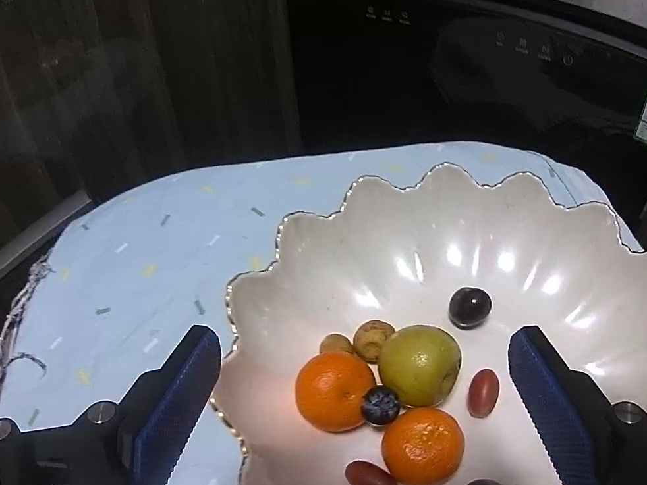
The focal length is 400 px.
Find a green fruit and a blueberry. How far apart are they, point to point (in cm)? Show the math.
Green fruit: pixel (419, 364), depth ≈ 20.0 cm
Blueberry: pixel (380, 405), depth ≈ 19.2 cm
Offset across the image ≈ 2.9 cm
Depth offset = 20.0 - 19.2 = 0.8 cm
Straight-line distance = √(offset across the image² + depth offset²) = √(2.9² + 0.8²) = 3.0 cm
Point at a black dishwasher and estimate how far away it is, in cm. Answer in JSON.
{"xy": [467, 69], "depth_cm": 46.3}
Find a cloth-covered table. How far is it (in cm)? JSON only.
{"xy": [138, 274], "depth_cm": 30.7}
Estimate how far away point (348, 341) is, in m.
0.241
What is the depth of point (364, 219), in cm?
28.6
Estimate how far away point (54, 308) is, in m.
0.270
